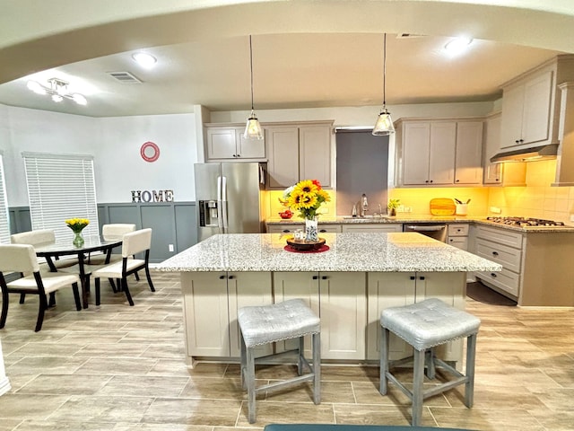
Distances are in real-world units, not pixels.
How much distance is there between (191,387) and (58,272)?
2496mm

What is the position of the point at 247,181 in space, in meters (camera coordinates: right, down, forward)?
(-0.56, -0.47, 3.93)

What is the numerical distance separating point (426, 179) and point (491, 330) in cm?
225

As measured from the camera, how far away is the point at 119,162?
4969mm

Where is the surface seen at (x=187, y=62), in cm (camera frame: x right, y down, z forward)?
(-100, -154, 283)

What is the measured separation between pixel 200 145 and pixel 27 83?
79.2 inches

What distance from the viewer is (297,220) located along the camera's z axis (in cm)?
418

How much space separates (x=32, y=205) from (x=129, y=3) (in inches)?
176

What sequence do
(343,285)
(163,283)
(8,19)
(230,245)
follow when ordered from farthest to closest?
(163,283)
(230,245)
(343,285)
(8,19)

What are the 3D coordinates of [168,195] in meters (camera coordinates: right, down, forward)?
(-2.08, -0.35, 4.94)

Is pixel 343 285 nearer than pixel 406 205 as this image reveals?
Yes

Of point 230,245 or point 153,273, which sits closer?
point 230,245

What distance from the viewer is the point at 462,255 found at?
6.59ft

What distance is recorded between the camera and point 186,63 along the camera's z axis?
2.86 m

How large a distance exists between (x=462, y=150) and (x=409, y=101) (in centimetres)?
106

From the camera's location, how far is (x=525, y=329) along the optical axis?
2.69 meters

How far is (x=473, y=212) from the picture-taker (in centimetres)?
447

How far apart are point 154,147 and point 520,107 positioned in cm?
527

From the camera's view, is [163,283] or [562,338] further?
[163,283]

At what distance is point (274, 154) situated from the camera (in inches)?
171

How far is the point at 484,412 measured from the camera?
5.63 feet

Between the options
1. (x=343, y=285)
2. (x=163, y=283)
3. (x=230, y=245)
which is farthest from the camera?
(x=163, y=283)

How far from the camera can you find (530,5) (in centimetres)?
126
